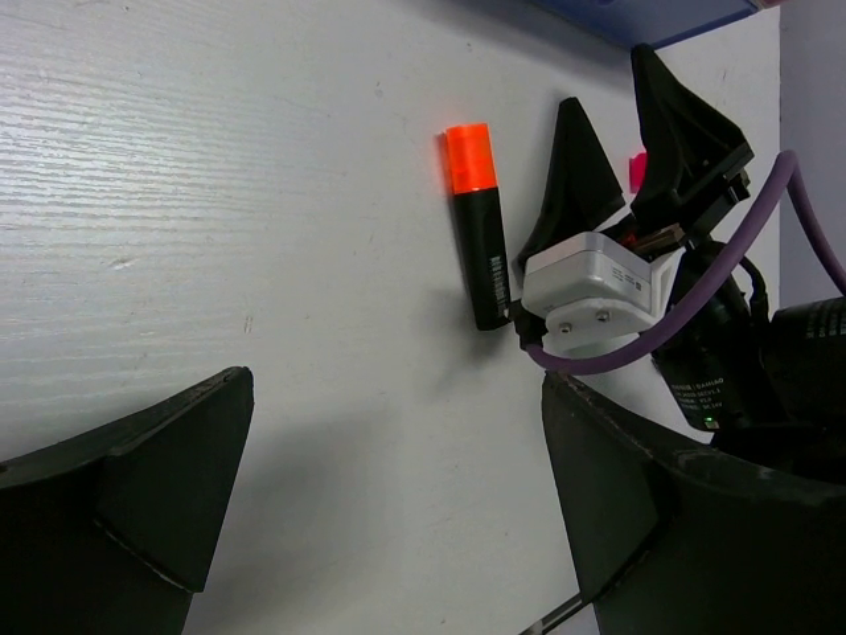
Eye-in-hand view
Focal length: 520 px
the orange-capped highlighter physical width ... 23 millimetres.
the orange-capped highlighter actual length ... 103 millimetres.
